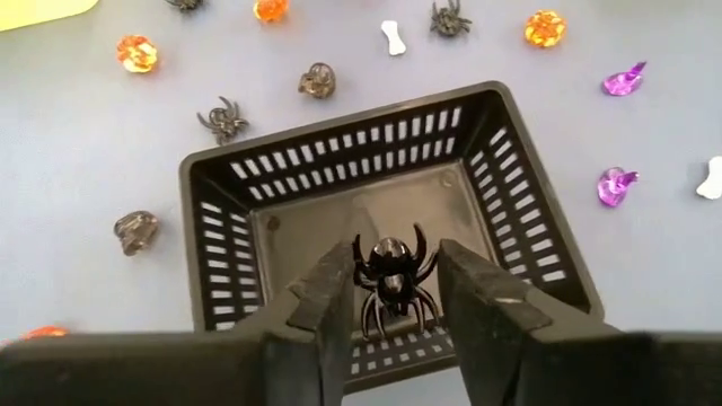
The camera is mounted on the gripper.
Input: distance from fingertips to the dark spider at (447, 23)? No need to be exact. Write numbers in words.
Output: Twenty centimetres.
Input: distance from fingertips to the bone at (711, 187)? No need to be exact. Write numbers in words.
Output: Twenty-one centimetres.
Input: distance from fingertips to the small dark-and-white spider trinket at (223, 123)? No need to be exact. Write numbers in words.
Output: Seventeen centimetres.
